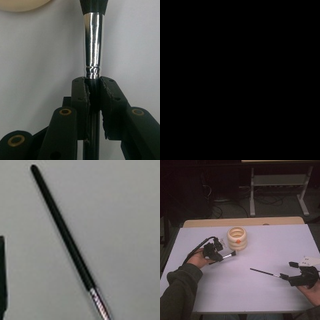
The depth of the spoolie wand located at [87, 279] is 18.7 cm.
In camera coordinates, point [76, 233] has a depth of 21.3 cm.
The z-distance from the camera to point [24, 314] is 18.2 cm.
Between point [102, 305] and point [59, 201], the nearer to the camera turns out to be point [102, 305].
As far as I can tell, point [69, 225] is 21.8 cm from the camera.
The segment joining the spoolie wand located at [87, 279] and point [69, 225] has a length of 4.5 cm.
Point [102, 305] and point [31, 303] sit about 3.8 cm from each other.
From the viewpoint of this photo, point [31, 303] is 18.6 cm away.
